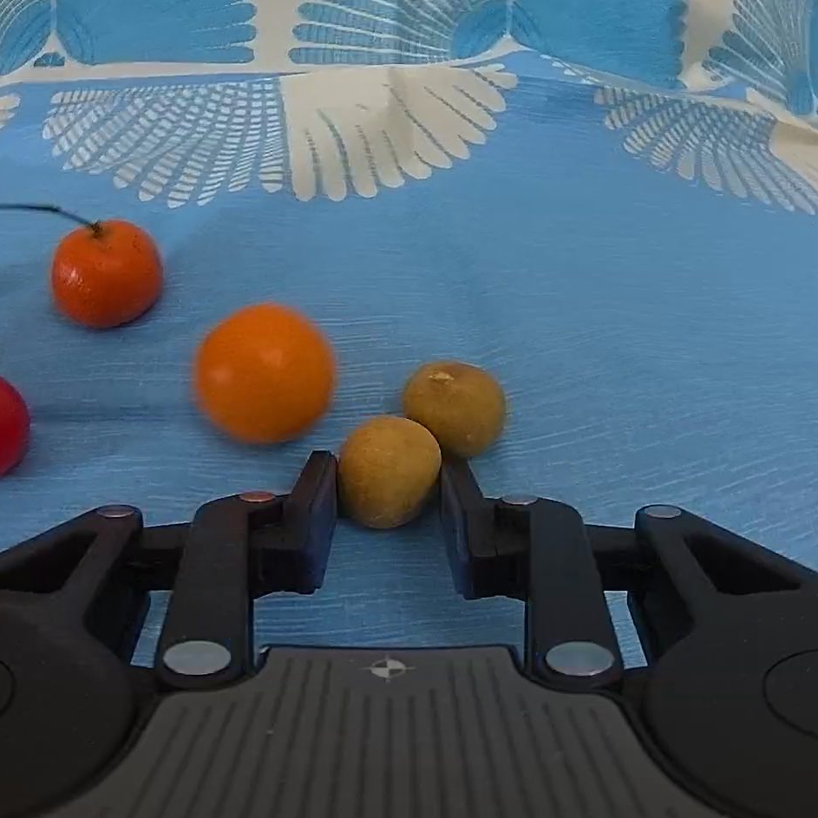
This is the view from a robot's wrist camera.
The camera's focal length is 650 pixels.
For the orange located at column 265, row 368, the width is 3.5 centimeters.
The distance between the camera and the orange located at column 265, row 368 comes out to 15.2 centimeters.
